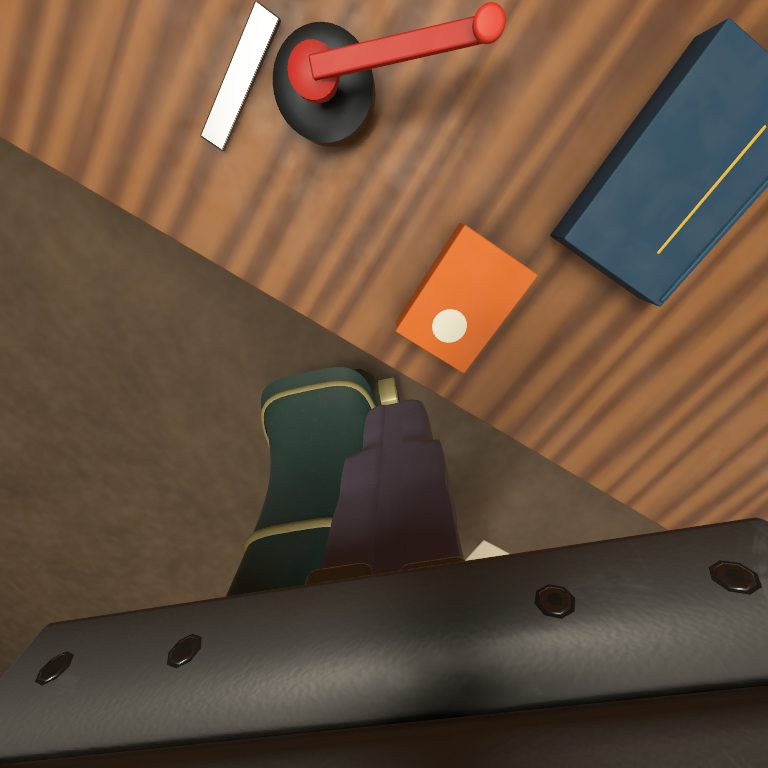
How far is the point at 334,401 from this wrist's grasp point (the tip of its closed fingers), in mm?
1069

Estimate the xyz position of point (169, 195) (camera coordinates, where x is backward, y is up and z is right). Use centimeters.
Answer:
(-50.3, 22.1, -25.2)

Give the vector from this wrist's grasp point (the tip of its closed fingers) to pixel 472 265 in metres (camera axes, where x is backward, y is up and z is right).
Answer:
(-0.320, 0.146, 0.092)

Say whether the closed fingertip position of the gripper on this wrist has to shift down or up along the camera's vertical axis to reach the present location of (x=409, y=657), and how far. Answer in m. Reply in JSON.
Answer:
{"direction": "down", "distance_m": 0.017}

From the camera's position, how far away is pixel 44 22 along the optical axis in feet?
1.452

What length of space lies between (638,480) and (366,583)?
691 millimetres

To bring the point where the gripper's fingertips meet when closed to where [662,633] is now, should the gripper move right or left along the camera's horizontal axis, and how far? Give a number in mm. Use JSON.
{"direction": "right", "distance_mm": 25}

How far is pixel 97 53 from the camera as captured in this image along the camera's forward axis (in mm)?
451

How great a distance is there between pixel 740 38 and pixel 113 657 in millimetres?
597

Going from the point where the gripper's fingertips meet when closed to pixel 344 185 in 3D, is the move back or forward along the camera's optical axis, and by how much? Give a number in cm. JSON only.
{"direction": "forward", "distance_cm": 33.9}

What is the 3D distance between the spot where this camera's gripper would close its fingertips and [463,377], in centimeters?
43.9

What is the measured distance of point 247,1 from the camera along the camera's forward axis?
429mm

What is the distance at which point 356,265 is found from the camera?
1.725 feet

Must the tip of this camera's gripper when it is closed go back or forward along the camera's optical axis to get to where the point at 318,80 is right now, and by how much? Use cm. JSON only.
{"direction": "forward", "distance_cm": 22.3}

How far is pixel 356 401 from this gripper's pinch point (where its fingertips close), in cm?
106.4

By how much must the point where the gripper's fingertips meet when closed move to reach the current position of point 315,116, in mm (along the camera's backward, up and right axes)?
(-275, 282, -74)

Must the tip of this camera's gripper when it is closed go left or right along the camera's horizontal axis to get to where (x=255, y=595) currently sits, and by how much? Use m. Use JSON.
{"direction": "left", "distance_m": 0.026}

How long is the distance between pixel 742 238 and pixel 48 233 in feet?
5.695

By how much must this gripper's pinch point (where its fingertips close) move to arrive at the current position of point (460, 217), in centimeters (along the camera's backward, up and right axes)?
(-34.8, 20.9, 8.3)

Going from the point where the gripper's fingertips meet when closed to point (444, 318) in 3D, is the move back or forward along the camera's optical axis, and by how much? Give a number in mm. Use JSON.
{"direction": "forward", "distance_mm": 344}
